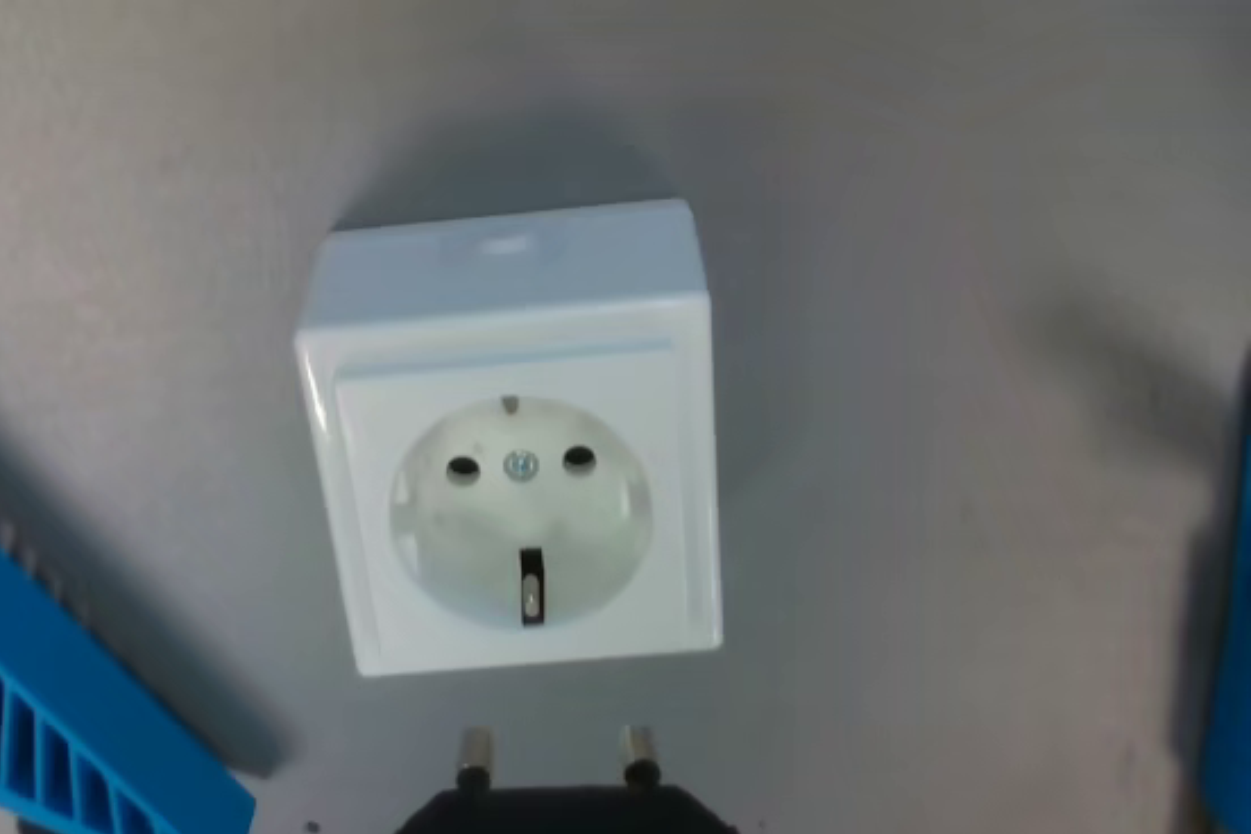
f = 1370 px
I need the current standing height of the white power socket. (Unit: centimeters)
The white power socket rises 5.3 cm from the work surface.
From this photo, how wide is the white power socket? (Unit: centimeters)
To fit around the white power socket, the fingers should spread 5.8 cm.
